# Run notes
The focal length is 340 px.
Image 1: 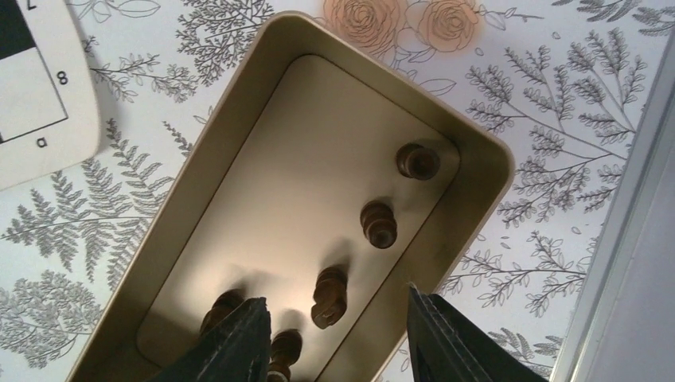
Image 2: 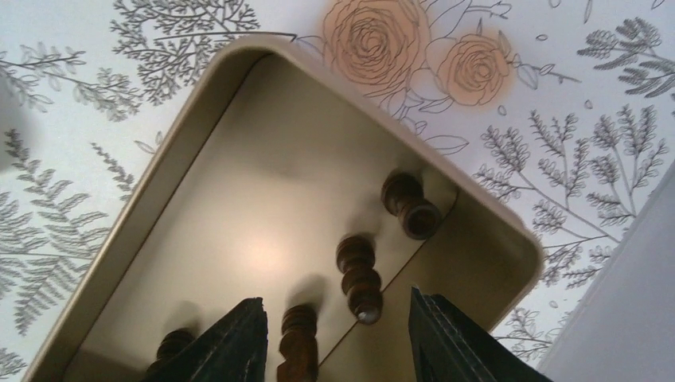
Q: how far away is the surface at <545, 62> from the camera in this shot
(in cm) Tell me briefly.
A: Maybe 13.4 cm.
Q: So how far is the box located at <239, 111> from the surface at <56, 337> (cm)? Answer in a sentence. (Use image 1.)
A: They're about 17.4 cm apart.
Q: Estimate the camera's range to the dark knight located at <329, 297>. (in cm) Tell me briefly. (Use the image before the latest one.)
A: 15.1 cm or so.
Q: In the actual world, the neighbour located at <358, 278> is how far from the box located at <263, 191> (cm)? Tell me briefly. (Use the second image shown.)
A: Estimated: 5.2 cm.
